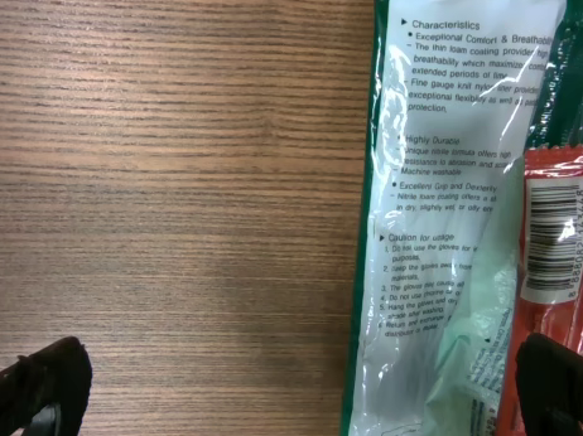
The gripper lines up with the red packet by moving to the right.
best vertical move in the frame to get away from the red packet: down
